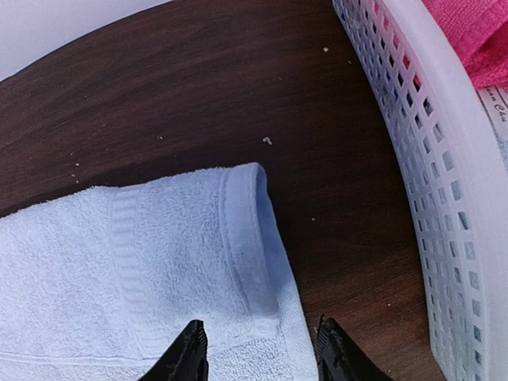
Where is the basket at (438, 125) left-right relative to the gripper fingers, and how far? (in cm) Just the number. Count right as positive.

+6.1

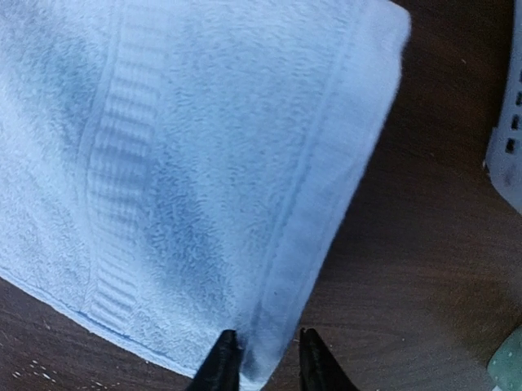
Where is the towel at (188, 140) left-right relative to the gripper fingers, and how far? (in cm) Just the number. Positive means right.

-2.7

